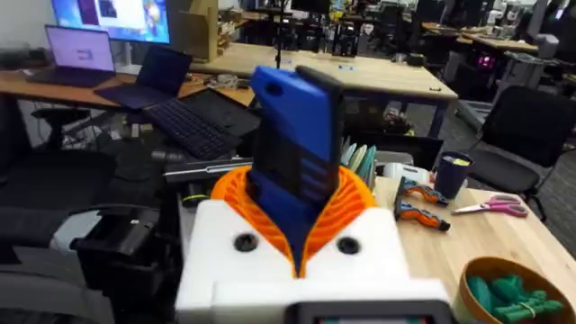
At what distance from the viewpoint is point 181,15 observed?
207.9 cm

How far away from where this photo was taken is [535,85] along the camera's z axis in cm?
333.5

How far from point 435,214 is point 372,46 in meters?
5.308

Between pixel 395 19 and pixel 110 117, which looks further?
pixel 395 19

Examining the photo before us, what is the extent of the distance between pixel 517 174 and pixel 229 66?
6.148 ft

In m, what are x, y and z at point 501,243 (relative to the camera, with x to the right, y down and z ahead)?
(0.446, 0.183, 0.699)

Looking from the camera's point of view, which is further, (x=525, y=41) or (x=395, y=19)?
(x=395, y=19)

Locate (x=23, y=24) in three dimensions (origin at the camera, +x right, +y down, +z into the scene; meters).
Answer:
(-1.670, -0.828, 2.050)

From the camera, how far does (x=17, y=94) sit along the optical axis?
57.68 inches

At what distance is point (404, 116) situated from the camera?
8.749 ft

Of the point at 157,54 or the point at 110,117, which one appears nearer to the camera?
the point at 157,54

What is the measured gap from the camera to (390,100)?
2156mm

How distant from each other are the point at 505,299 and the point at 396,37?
18.017 ft

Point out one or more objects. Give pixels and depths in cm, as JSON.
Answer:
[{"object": "bucket", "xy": [491, 269], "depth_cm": 51.4}]

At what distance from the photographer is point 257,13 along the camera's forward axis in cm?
416.2

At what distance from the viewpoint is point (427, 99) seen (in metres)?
2.138

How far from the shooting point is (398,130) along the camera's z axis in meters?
2.556

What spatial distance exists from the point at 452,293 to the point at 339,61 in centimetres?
231.6
